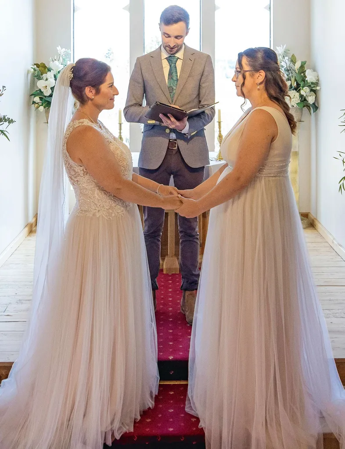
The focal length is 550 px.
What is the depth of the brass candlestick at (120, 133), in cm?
561.9
